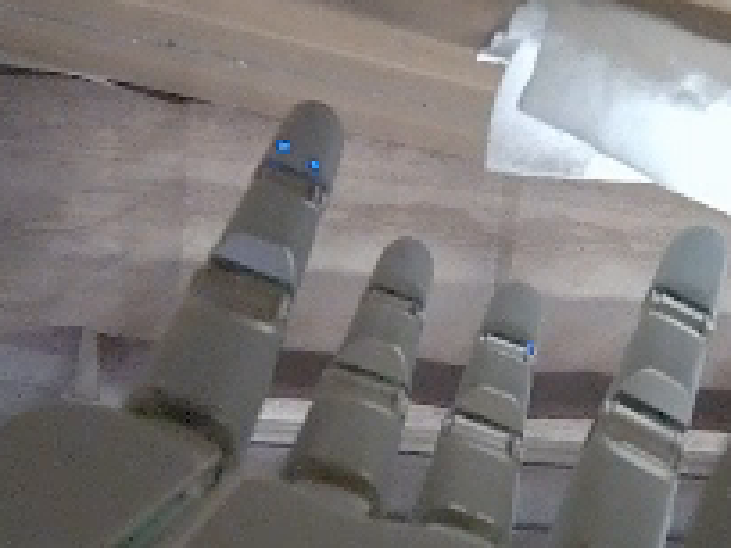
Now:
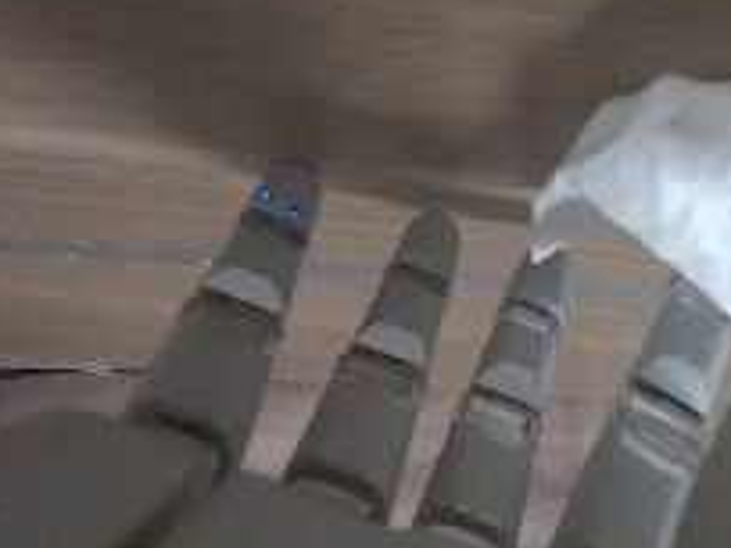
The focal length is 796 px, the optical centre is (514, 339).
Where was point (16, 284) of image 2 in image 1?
[71, 38]
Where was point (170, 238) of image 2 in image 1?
[224, 50]
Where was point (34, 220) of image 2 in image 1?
[122, 25]
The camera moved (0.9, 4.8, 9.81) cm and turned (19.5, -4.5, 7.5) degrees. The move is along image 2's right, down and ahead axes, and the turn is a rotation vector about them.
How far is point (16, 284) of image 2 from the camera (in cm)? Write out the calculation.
Match in image 1: (71, 38)
Lens distortion: small, but non-square pixels can throw off triangulation
Estimated depth ≈ 30.4 cm
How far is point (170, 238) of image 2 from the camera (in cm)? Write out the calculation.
Match in image 1: (224, 50)
Lens distortion: small, but non-square pixels can throw off triangulation
Estimated depth ≈ 23.7 cm
